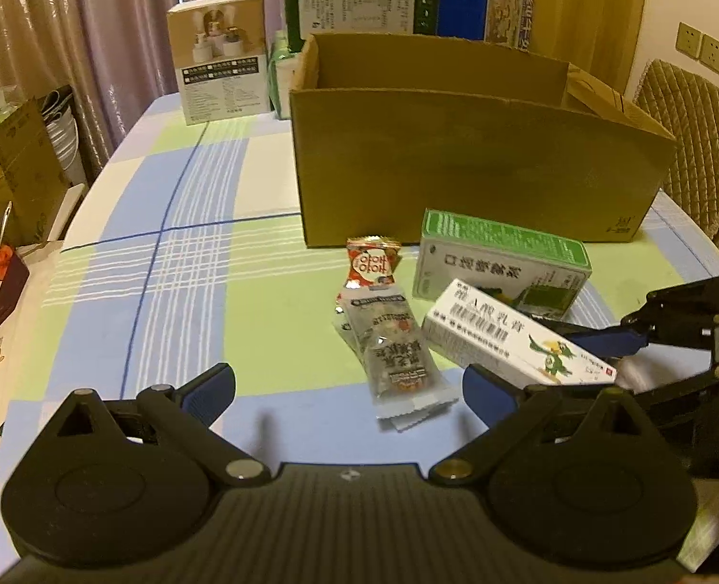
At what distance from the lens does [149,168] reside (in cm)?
37.3

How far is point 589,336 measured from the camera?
187 millimetres

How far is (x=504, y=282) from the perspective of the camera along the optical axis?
21.6cm

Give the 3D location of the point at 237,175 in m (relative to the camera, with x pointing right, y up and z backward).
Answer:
(-0.132, 0.125, -0.356)

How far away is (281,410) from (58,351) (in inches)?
7.60

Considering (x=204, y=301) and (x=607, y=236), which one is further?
(x=607, y=236)

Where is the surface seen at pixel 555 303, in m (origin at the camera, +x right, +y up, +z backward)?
(0.134, -0.009, -0.219)

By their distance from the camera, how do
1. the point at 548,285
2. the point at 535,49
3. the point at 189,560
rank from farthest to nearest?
the point at 535,49 > the point at 548,285 > the point at 189,560

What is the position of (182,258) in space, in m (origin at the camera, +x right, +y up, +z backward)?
(-0.150, 0.027, -0.275)

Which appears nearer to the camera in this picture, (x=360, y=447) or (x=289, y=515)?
(x=289, y=515)

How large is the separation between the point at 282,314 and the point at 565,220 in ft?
0.817

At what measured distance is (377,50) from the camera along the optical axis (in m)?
0.334

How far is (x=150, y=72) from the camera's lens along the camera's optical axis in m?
1.088

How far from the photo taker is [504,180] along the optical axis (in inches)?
9.41

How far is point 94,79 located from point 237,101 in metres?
1.206

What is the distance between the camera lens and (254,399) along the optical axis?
19.7 cm

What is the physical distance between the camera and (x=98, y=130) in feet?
3.633

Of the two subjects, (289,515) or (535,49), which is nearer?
(289,515)

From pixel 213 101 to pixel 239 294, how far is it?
354 mm

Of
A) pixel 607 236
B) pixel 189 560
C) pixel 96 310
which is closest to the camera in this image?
pixel 189 560

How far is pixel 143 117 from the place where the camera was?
49.1 centimetres

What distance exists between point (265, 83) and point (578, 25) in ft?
2.595

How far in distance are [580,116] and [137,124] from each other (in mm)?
622
